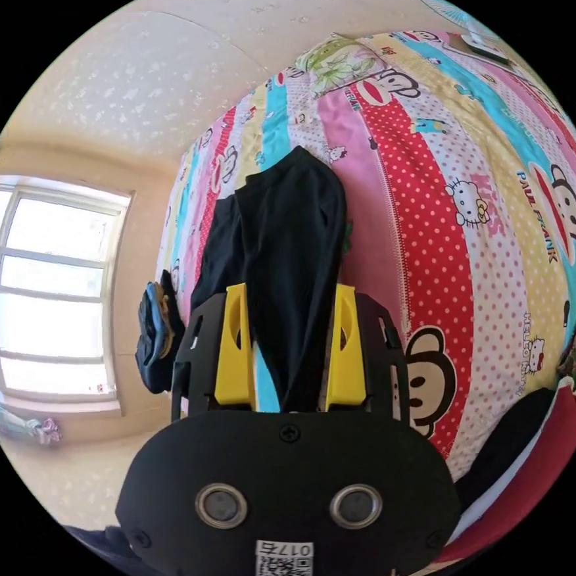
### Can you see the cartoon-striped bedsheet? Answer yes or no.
yes

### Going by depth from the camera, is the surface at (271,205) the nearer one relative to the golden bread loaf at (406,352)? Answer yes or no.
I can't spot any golden bread loaf.

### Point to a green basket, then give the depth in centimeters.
I don't see a green basket.

